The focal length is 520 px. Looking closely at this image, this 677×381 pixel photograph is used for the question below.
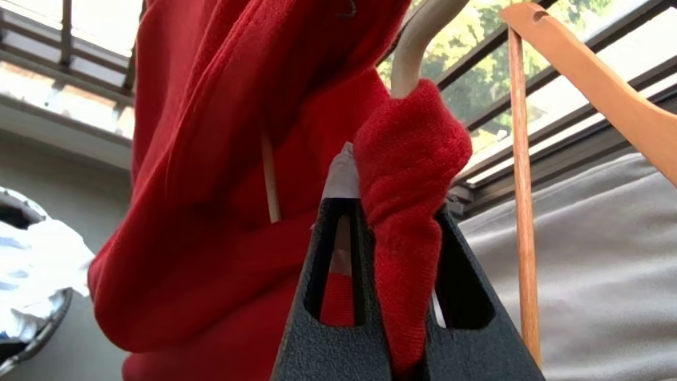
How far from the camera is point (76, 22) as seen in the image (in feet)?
3.012

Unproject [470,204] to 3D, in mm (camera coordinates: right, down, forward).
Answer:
(315, 33, 1239)

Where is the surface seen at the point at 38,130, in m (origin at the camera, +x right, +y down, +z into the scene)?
(-0.628, -0.126, 1.068)

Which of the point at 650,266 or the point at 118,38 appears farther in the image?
the point at 118,38

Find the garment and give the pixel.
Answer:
[236, 97]

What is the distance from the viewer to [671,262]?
1.360ft

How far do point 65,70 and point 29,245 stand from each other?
34.8 centimetres

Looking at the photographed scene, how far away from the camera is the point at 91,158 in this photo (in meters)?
1.155

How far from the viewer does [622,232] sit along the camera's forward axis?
0.452m

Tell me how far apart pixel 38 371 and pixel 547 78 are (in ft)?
3.810

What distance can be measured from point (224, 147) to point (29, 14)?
3.267 feet

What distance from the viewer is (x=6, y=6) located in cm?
91.4

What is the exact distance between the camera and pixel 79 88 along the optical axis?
1.018m

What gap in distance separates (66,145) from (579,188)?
1031 millimetres

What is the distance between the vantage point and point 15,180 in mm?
1145

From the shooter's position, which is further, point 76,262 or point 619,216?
point 76,262

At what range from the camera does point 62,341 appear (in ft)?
3.647

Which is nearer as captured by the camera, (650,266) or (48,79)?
(650,266)

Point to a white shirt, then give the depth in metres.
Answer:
(620,256), 0.447 metres
